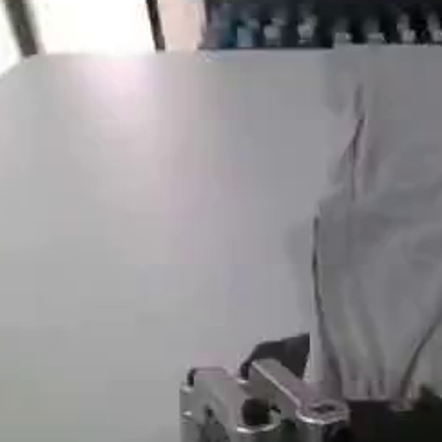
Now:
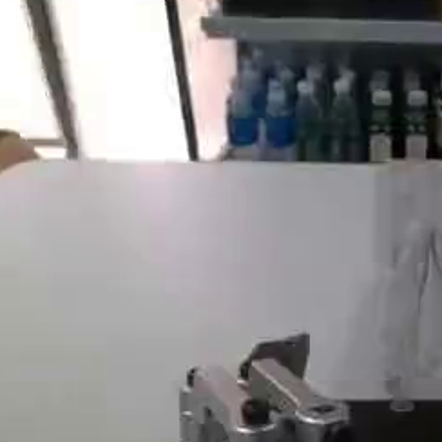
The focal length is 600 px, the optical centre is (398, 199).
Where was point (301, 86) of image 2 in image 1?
[267, 30]
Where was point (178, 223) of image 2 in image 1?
[170, 87]
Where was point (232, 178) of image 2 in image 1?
[210, 61]
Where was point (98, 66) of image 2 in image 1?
[69, 27]
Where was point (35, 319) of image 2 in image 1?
[70, 138]
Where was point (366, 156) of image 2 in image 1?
hidden
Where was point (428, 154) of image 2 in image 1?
hidden
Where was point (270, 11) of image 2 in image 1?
out of view
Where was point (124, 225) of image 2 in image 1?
[127, 89]
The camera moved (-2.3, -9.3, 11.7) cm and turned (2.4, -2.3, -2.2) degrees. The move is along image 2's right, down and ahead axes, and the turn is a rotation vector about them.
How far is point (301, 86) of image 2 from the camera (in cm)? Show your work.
Same point in image 1: (267, 30)
Lens distortion: small
With the camera's turn undone = (267, 30) rotated by (-2.4, 2.3, 2.2) degrees = (299, 54)
Shift in y = 54 − 86 = -32 px
Pixels from centre = 54 − 199 = -145 px
Depth = (focal length × move down − pixels from centre × move ahead) ÷ shift = (600 × (-9.3) − (-145) × 11.7) ÷ (-32) = (-5580 − (-1696.5)) ÷ (-32) = -3883.5 ÷ (-32) = 121.4 cm
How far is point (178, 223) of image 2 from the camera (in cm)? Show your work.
Same point in image 1: (170, 87)
Lens distortion: small
With the camera's turn undone = (170, 87) rotated by (-2.4, 2.3, 2.2) degrees = (203, 106)
Shift in y = 106 − 223 = -117 px
Pixels from centre = 106 − 199 = -93 px
Depth = (focal length × move down − pixels from centre × move ahead) ÷ shift = (600 × (-9.3) − (-93) × 11.7) ÷ (-117) = (-5580 − (-1088.1)) ÷ (-117) = -4491.9 ÷ (-117) = 38.4 cm
